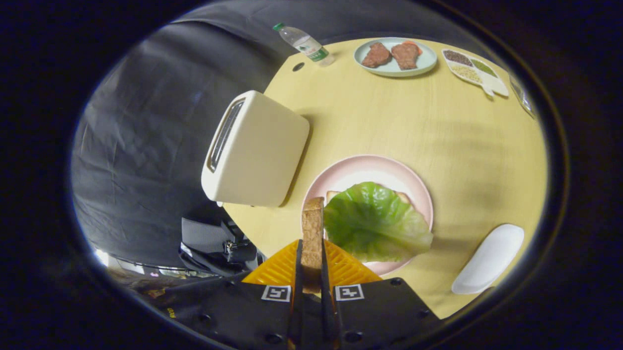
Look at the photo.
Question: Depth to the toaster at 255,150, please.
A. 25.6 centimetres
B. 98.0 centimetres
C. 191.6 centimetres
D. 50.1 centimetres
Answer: A

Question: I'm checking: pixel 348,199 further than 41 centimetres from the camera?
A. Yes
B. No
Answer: B

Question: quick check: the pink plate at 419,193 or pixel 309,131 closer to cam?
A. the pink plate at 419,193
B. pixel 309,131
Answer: A

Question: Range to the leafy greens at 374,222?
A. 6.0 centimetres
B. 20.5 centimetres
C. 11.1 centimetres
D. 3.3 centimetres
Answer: B

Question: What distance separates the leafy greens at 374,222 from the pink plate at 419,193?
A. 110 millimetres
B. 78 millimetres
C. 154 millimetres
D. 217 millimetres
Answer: B

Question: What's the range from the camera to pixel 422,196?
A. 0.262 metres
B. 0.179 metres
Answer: B

